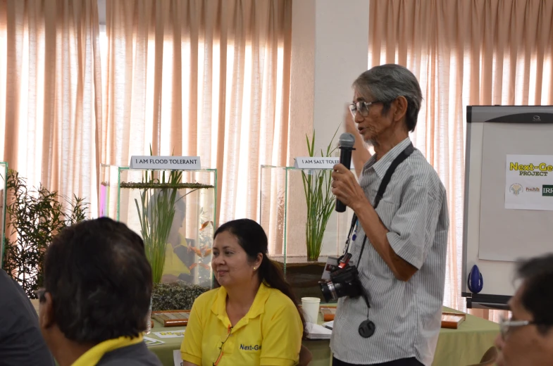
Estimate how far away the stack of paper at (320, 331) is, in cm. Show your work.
Edges: (306, 328), (331, 331)
Real size: about 10.3 cm
Apparent size = sqrt((331 - 306)^2 + (331 - 328)^2) = 25 px
Focal length: about 610 px
Distance from the camera = focal length * real size / apparent size = 610 * 10.3 / 25 = 251.3 cm
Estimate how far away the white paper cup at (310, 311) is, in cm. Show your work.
Edges: (310, 296), (311, 322)
Real size: about 11.3 cm
Apparent size = sqrt((311 - 310)^2 + (322 - 296)^2) = 26 px
Distance from the camera = focal length * real size / apparent size = 610 * 11.3 / 26 = 265.1 cm
